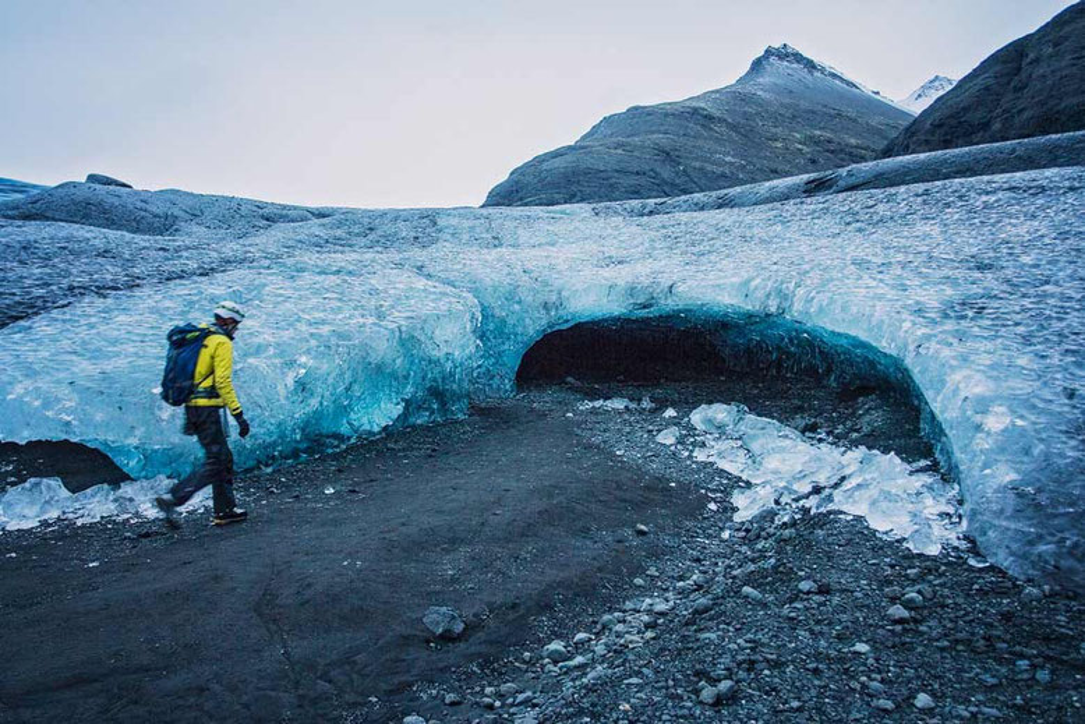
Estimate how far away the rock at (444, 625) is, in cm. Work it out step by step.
Edges: (422, 622), (465, 622)
Real size ≈ 25.0 cm
Size in pixels = 465 - 422 = 43 px
Focal length ≈ 600 px
Distance = focal length · real size / size in pixels = 600 · 25.0 / 43 = 348.8 cm
